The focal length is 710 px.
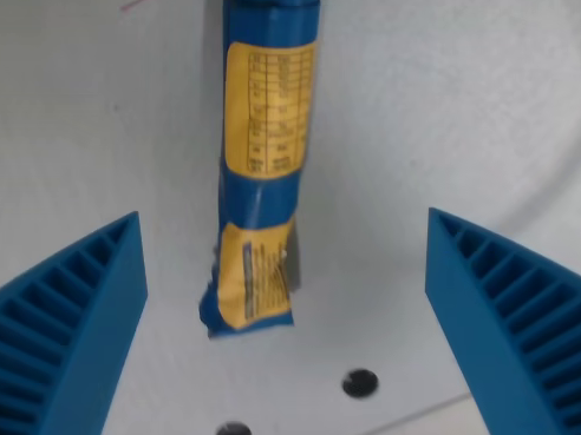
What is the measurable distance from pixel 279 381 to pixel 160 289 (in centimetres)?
7.7

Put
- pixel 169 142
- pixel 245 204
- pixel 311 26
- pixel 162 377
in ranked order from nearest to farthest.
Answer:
pixel 311 26, pixel 245 204, pixel 169 142, pixel 162 377

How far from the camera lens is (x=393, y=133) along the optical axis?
30.0cm

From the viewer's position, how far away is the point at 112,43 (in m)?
0.280

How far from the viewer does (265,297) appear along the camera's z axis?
29.7 centimetres

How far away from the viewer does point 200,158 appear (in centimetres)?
30.1

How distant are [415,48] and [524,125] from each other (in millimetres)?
58

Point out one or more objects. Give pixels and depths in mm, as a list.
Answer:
- table (441, 84): 291 mm
- bag (267, 143): 261 mm

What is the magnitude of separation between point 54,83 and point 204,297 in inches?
4.18

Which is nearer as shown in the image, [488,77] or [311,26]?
[311,26]

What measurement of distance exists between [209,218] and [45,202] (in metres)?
0.070

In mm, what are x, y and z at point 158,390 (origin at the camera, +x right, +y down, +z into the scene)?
(-65, 86, 354)

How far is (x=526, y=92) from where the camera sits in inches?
11.57

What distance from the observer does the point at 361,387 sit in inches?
14.04

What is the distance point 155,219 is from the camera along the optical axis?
31.3cm

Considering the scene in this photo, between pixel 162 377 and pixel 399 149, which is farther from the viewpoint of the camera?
pixel 162 377

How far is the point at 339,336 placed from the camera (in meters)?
0.344

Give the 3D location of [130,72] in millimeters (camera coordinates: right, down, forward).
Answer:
(-64, -58, 285)
